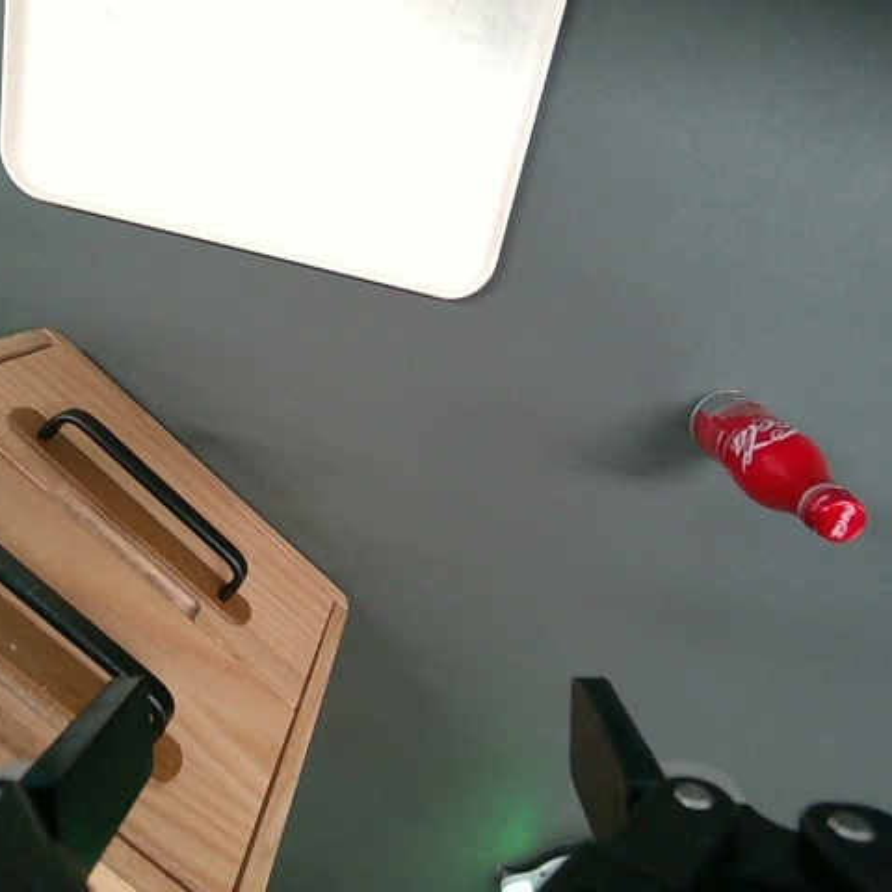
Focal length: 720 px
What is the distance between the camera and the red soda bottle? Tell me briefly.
The distance between the lens and the red soda bottle is 43.7 centimetres.

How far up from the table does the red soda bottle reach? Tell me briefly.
As it sits, the red soda bottle is 18.8 centimetres tall.

